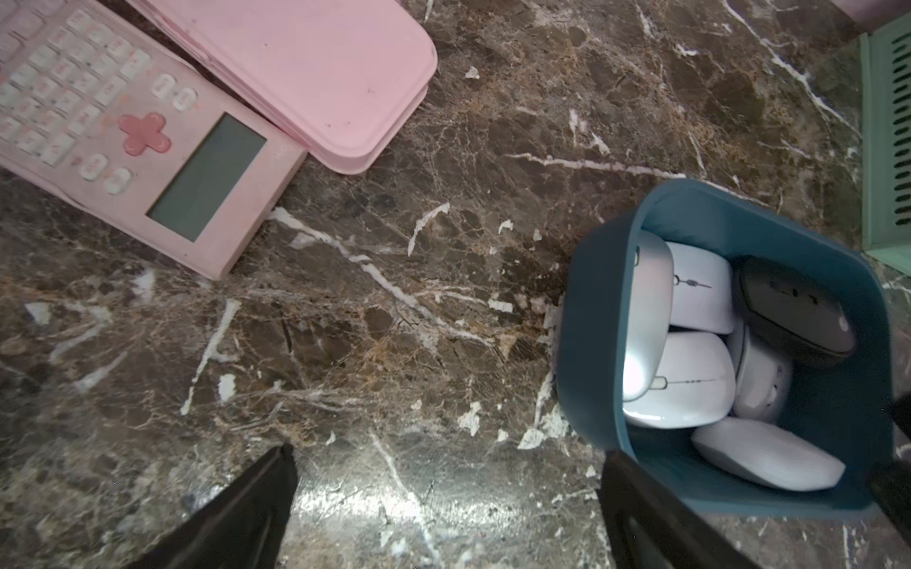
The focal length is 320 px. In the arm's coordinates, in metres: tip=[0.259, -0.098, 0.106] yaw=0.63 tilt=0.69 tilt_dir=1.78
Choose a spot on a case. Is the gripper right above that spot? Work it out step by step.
Case: at (296, 64)
Spot straight below the gripper: (392, 401)
Gap right in the image ≈ -0.057 m
Gap up in the image ≈ 0.160 m
Image right, in the arm's axes = (cos(yaw), sin(yaw)) = (cos(0.63), sin(0.63)) = (0.808, 0.589)
Image up, in the arm's axes = (-sin(yaw), cos(yaw)) = (-0.589, 0.808)
Move = gap right × image right + gap up × image up = -0.057 × (0.808, 0.589) + 0.160 × (-0.589, 0.808) = (-0.140, 0.096) m
Goal = tip + move = (0.259, -0.098) + (-0.140, 0.096) = (0.119, -0.002) m
Length of the move = √((-0.140)² + 0.096²) = 0.170 m
Lined up (within 0.02 m)? 0.170 ≥ 0.02, so no
